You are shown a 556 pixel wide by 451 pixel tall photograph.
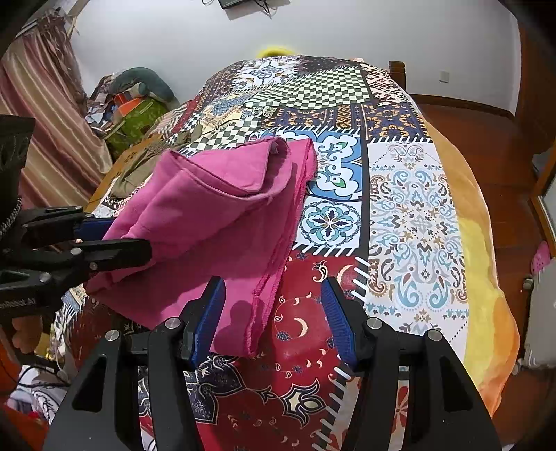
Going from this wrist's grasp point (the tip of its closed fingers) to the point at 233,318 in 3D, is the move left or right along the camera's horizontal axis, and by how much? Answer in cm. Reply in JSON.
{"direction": "left", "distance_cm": 2.6}

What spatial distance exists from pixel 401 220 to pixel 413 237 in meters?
0.021

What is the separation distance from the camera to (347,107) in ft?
1.117

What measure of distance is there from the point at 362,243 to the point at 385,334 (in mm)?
119

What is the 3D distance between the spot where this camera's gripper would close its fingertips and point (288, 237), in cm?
7.0

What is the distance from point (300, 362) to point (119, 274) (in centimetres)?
14.2

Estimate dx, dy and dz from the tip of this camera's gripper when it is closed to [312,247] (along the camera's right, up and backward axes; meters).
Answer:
(0.037, 0.021, -0.065)

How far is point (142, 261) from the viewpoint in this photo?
0.115 metres

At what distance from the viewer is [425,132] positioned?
0.727ft

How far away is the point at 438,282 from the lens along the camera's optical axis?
13.4 cm

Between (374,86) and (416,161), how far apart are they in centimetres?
27.1

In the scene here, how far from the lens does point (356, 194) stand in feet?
0.727

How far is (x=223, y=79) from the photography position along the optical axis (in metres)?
0.603

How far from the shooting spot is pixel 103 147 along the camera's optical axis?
4.284 feet

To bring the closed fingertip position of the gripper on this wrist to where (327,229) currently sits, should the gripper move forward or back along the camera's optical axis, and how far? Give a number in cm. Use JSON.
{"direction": "forward", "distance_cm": 7.5}

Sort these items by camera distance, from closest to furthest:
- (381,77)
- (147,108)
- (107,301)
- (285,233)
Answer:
(107,301), (285,233), (381,77), (147,108)

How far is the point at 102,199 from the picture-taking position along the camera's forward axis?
45.5cm

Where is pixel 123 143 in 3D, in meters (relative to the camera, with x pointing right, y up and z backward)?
(-1.200, 0.706, -1.331)

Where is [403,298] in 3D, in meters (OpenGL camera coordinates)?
(0.104, -0.054, -0.139)

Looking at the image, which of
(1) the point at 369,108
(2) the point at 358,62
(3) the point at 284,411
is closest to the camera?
(3) the point at 284,411

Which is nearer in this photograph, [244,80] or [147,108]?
[244,80]

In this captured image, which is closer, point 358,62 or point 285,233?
point 285,233

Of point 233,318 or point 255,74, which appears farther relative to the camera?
point 255,74

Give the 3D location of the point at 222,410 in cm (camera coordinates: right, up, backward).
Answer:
(-3.0, -11.0, -9.3)

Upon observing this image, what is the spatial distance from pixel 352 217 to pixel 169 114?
4.021 ft

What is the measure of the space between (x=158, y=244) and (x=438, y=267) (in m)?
0.220

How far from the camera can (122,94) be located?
3.756 ft
